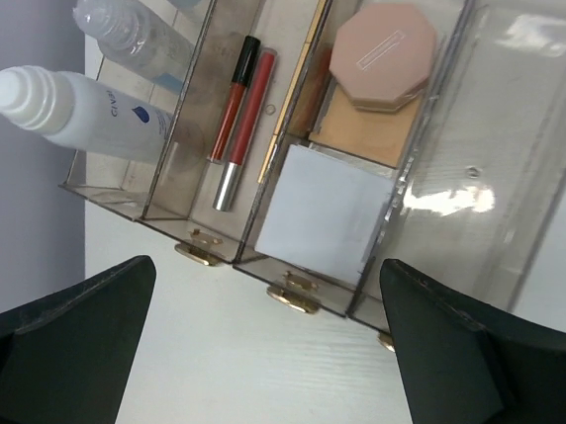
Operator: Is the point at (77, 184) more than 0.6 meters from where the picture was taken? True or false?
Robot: False.
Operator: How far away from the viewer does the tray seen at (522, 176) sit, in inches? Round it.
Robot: About 10 inches.
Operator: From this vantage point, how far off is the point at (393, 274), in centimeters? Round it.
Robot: About 13 centimeters.
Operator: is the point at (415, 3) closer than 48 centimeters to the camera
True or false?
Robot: True.
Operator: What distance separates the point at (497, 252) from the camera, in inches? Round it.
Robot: About 10 inches.
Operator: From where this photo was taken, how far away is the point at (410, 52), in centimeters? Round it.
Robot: About 24 centimeters.
